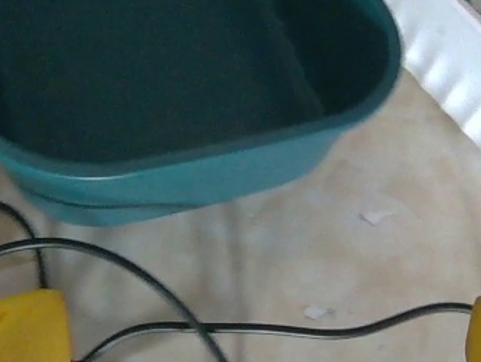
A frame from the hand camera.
Quick check: is the teal bin at column 163, row 31 to the right of the end effector?
[a] No [b] Yes

a

Would the gripper's fingertips be past the teal bin at column 163, row 31 after a 40 centimeters push forward?
[a] Yes [b] No

a

